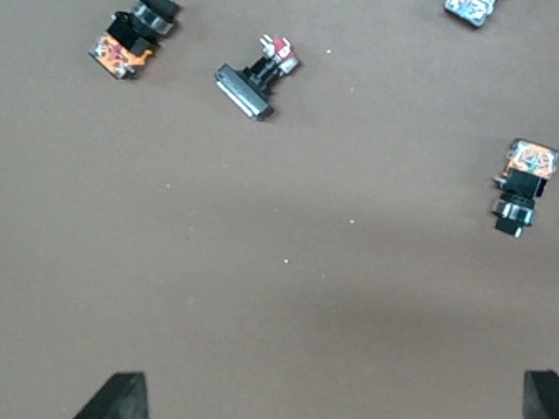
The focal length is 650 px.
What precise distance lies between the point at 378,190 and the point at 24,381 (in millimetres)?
371

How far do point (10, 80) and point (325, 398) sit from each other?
1.290ft

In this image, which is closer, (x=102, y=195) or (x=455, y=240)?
(x=455, y=240)

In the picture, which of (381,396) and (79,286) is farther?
(79,286)

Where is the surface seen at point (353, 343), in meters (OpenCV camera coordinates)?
(0.066, 0.116, 0.568)

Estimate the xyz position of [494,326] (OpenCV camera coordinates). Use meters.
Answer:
(0.184, 0.101, 0.539)

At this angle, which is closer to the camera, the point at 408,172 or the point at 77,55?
the point at 408,172

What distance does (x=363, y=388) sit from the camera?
57.3 cm

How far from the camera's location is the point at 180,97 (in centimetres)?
56.7

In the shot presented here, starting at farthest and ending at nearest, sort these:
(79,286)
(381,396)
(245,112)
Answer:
(79,286) > (381,396) > (245,112)

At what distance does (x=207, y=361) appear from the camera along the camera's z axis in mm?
600

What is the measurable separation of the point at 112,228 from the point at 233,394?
183mm

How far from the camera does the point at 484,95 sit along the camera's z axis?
1.677 feet

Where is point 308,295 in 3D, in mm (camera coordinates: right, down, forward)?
(27, 74, 570)

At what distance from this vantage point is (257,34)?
1.785 ft

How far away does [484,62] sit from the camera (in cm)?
50.7

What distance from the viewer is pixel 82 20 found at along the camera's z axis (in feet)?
1.887

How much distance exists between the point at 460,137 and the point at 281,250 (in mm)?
181

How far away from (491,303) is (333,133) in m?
0.198

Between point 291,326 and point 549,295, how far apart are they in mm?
224

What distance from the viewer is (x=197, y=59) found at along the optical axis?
21.98 inches

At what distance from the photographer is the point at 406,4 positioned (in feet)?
1.685

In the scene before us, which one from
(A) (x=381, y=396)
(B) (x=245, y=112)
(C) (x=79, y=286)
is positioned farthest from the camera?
(C) (x=79, y=286)
